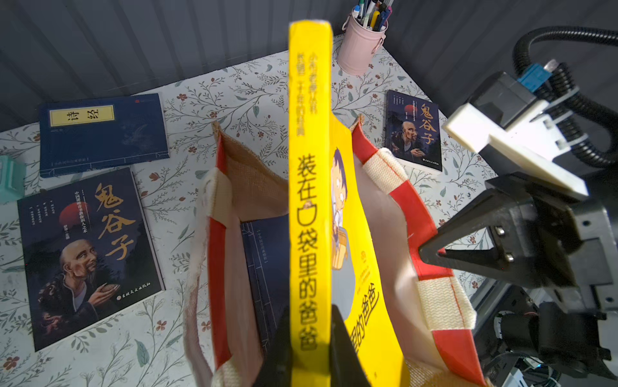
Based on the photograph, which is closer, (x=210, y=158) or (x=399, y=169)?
(x=399, y=169)

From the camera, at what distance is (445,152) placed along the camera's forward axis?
1.892ft

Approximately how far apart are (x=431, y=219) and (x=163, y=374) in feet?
1.28

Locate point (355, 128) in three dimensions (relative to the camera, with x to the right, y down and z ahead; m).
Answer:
(0.045, -0.059, 0.211)

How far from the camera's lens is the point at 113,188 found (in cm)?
36.0

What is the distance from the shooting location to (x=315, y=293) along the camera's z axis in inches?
2.37

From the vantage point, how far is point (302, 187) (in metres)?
0.06

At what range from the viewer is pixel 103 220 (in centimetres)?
34.1

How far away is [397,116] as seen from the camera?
22.32 inches

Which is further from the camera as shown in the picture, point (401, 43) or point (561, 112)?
point (401, 43)

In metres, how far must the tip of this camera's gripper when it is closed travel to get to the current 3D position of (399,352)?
0.15

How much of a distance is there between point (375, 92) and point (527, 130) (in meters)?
0.51

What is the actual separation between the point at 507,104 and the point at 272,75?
50.7 centimetres

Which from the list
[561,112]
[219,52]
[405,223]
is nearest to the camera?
[561,112]

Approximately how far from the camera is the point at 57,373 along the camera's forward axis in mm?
278

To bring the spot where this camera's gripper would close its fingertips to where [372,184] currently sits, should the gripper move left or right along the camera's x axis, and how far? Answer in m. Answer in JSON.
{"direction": "right", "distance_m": 0.066}

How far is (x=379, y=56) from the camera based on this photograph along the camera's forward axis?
0.66m

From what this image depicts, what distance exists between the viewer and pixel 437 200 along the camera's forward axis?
1.685 feet

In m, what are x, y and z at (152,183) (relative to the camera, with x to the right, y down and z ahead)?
(-0.283, -0.017, 0.390)

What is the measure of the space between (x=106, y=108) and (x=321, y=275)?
0.54 metres

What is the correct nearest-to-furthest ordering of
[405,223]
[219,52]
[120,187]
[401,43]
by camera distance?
[405,223] → [120,187] → [219,52] → [401,43]

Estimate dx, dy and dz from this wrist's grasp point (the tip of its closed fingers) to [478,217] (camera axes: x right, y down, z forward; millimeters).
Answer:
(128, -34, 68)

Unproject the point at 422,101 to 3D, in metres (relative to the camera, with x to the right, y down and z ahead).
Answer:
(0.316, -0.240, 0.604)

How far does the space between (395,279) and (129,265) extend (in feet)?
1.23

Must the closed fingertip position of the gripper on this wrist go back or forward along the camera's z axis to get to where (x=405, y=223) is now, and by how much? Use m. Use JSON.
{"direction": "forward", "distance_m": 0.116}

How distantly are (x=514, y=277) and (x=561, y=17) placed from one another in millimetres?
541

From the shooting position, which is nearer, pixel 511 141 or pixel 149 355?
pixel 511 141
